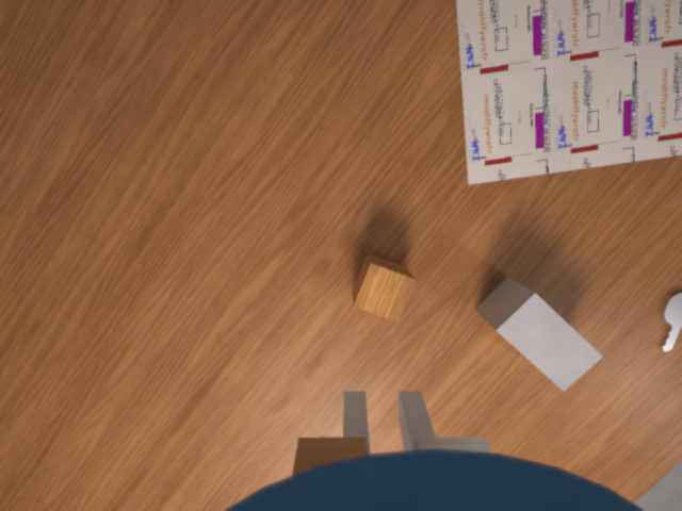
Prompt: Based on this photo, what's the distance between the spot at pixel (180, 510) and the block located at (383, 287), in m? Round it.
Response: Estimated: 0.25 metres.

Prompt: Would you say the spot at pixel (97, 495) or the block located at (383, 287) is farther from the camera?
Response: The spot at pixel (97, 495), it's more distant.

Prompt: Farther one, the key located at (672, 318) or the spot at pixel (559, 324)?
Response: the key located at (672, 318)

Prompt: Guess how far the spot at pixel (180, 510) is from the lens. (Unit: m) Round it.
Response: I'd say 0.30 metres.

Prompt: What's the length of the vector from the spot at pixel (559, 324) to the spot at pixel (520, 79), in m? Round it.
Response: 0.16 metres or so.

